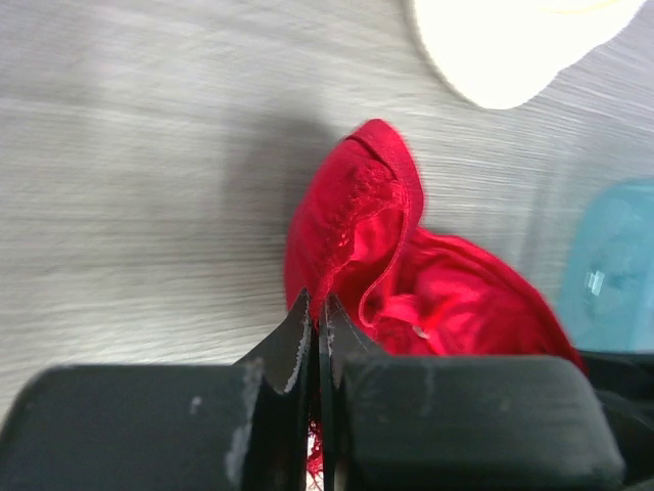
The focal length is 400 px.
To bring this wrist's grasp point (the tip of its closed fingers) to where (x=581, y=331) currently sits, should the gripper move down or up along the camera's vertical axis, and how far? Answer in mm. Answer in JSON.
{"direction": "down", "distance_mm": 68}

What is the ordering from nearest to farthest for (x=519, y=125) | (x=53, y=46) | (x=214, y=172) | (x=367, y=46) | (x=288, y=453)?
1. (x=288, y=453)
2. (x=53, y=46)
3. (x=214, y=172)
4. (x=367, y=46)
5. (x=519, y=125)

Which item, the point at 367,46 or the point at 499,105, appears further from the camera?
the point at 499,105

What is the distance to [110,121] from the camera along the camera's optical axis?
0.515ft

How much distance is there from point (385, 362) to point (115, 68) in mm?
168

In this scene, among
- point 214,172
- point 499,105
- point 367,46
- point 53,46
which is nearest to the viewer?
point 53,46

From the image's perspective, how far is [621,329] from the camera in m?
0.46

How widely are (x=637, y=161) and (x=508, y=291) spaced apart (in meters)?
0.24

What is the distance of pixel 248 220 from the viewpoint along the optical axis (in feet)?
0.64

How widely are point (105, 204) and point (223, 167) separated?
0.169ft

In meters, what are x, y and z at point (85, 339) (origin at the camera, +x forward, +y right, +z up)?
(0.168, -0.103, -0.039)

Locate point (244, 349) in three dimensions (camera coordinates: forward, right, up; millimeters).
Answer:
(210, -44, -53)

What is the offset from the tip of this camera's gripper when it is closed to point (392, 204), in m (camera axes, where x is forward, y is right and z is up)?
(-0.006, 0.027, 0.034)

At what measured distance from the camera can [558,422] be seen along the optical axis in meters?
0.03

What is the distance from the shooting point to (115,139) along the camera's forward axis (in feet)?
0.52

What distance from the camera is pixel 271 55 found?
18.5 centimetres

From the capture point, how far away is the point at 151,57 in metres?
0.16

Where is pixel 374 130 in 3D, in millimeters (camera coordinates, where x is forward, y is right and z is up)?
(170, 20, 50)

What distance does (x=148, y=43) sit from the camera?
0.16 m

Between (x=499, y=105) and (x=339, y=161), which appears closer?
(x=339, y=161)

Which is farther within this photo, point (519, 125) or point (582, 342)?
point (582, 342)

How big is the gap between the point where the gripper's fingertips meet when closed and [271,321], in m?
0.07

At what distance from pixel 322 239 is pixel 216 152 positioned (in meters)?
0.08

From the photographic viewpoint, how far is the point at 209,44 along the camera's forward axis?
17.0 cm

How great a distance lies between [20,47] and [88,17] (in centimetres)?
2.5

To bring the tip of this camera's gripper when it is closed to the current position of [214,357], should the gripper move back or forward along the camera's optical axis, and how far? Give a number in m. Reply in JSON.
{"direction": "forward", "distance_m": 0.052}

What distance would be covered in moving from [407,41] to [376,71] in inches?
1.07
